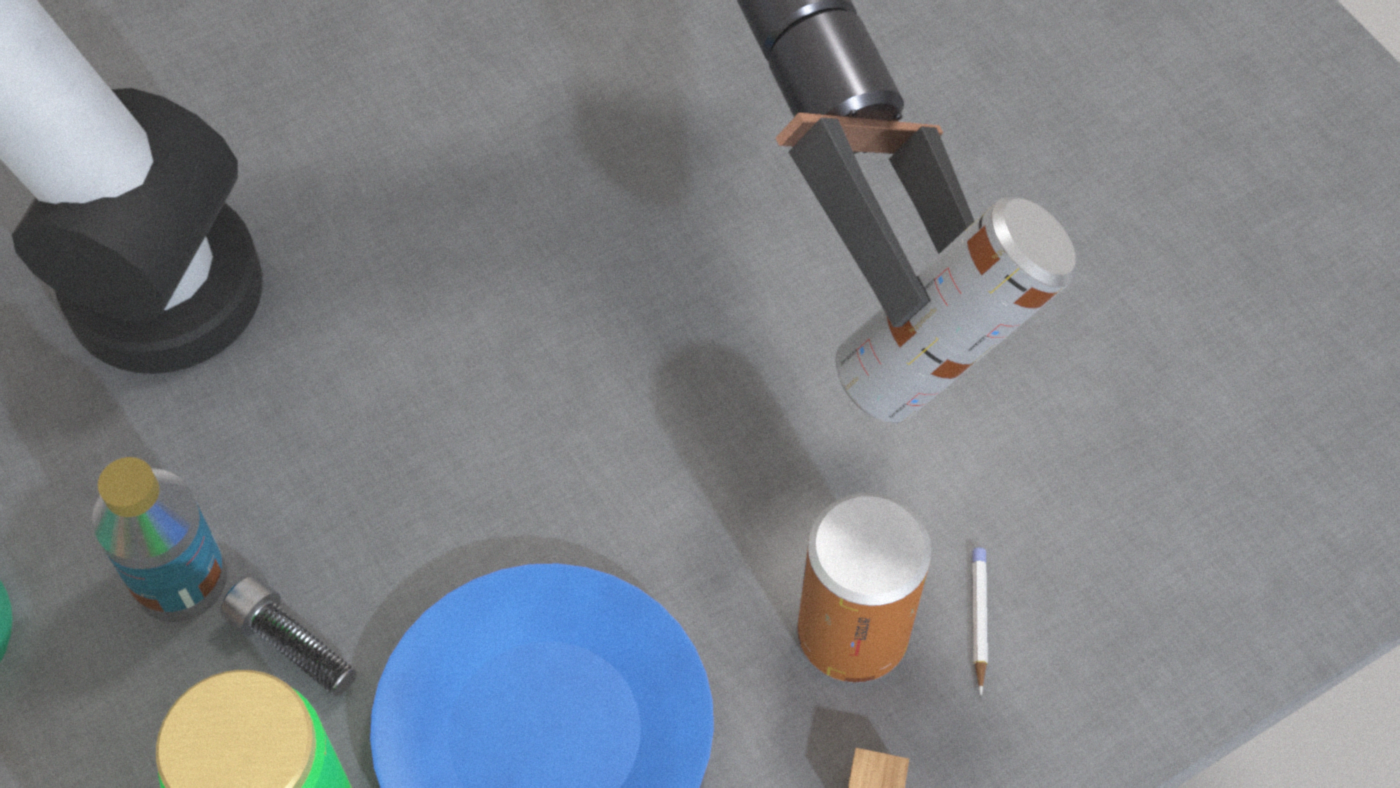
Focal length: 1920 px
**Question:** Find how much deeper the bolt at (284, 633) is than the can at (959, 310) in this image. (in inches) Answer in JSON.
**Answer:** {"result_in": 6.7}

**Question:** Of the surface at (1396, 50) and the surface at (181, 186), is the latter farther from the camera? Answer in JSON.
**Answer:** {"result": false}

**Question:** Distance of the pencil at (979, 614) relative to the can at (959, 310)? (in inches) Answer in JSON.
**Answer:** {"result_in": 10.4}

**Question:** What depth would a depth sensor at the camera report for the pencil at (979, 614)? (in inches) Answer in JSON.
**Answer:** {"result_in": 44.5}

